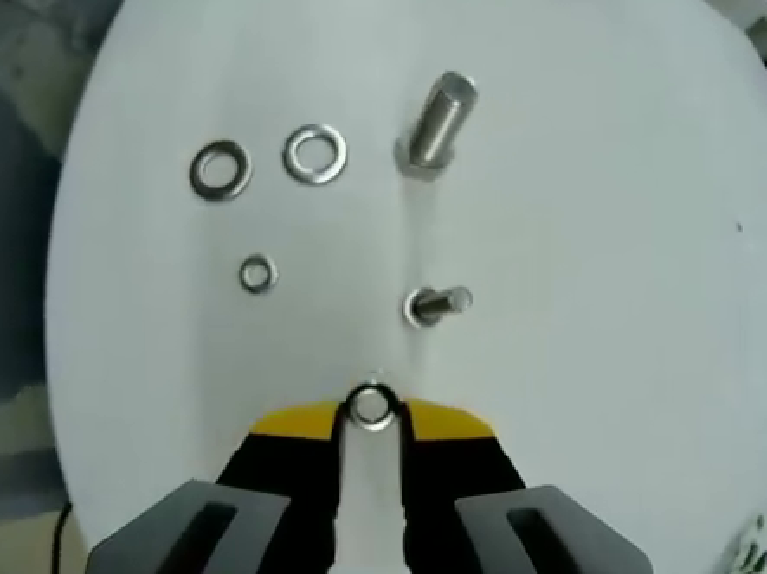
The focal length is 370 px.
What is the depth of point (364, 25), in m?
0.224
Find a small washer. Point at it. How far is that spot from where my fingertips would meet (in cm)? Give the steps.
Where the fingertips would meet: pixel (369, 410), depth ≈ 12.5 cm
Small washer: pixel (309, 132), depth ≈ 20.0 cm
Ahead = object depth − fingertip depth = 20.0 − 12.5 = 7.5 cm
Right of the fingertips ≈ -3.2 cm
Down from the fingertips ≈ -12.4 cm
Straight-line distance = √(ahead² + right² + down²) = √(7.5² + (-3.2)² + (-12.4)²) = 14.8 cm
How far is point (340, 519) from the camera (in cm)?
15.2
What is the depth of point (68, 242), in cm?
17.6
